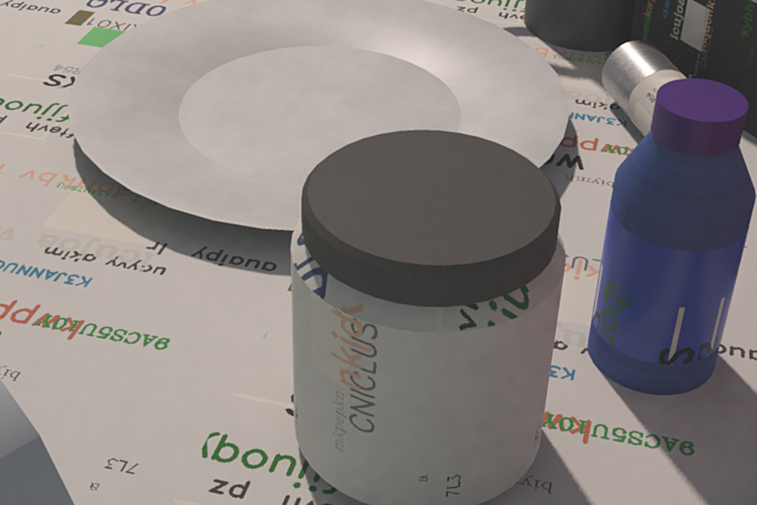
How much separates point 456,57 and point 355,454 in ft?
1.032

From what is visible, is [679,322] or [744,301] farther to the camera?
[744,301]

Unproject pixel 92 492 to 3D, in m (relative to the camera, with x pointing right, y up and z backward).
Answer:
(-0.095, -0.080, -0.407)

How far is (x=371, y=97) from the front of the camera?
24.57 inches

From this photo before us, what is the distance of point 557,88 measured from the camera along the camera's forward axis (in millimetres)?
614

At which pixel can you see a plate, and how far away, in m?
(298, 96), 0.623 m

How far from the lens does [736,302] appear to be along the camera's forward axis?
1.641 feet

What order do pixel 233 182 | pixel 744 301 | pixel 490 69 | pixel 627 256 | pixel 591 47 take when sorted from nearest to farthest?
pixel 627 256, pixel 744 301, pixel 233 182, pixel 490 69, pixel 591 47

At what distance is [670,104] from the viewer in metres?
0.405

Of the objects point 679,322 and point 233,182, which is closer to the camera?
point 679,322

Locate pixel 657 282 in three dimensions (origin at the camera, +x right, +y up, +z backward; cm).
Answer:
(9.6, -1.0, -42.5)

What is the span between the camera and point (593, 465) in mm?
424

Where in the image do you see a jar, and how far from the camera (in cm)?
(424, 316), 35.3 cm

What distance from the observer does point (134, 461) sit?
0.419 meters

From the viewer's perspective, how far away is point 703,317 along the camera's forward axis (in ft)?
1.425

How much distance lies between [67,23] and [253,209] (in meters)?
0.237

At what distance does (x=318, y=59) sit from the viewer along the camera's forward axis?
65.6cm

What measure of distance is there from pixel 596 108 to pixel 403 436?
0.991 ft

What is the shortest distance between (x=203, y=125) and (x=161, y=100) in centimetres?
2.9
